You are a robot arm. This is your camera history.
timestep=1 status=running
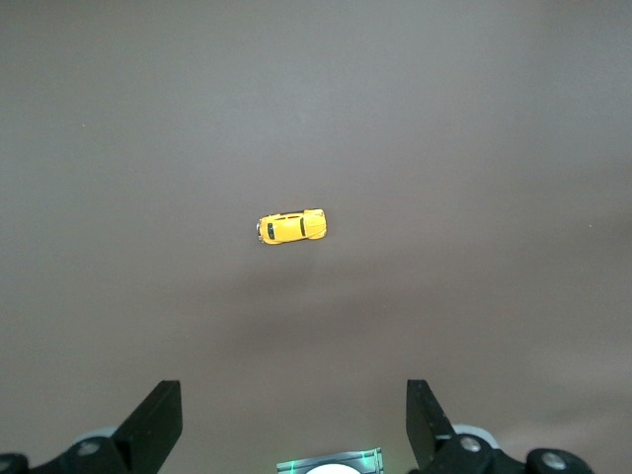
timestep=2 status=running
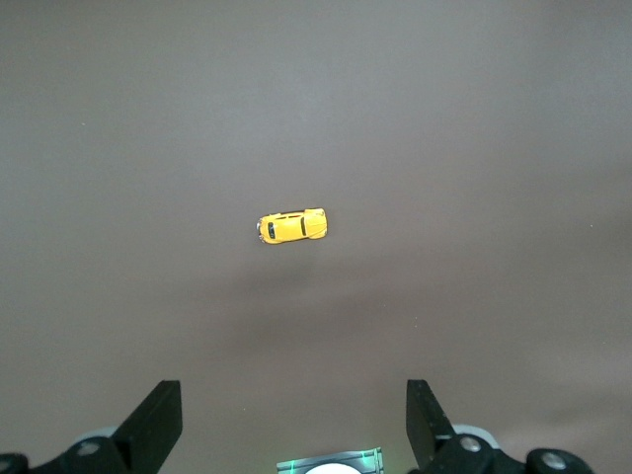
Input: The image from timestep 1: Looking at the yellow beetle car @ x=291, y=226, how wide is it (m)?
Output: About 0.04 m.
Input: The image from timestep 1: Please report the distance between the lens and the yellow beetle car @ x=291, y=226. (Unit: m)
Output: About 0.59 m.
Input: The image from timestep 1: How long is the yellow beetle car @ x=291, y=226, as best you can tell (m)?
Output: About 0.11 m.
